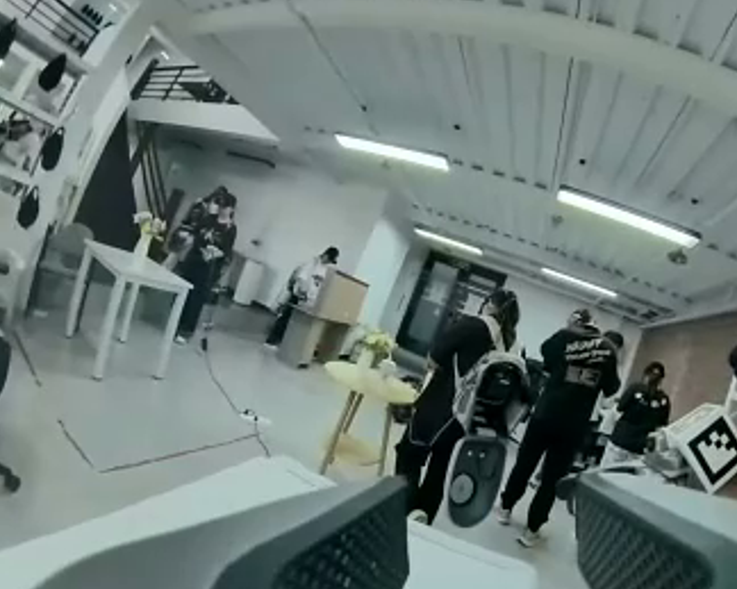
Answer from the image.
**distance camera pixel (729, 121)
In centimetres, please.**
Approx. 110.9 centimetres

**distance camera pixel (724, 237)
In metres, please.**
Approx. 2.006 metres

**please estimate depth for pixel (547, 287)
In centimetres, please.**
Approx. 382.1 centimetres

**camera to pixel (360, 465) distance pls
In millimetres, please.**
Approx. 2029 millimetres

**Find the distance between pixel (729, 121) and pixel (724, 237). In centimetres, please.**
Approx. 159.6 centimetres

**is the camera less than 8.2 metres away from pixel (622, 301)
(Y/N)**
Y

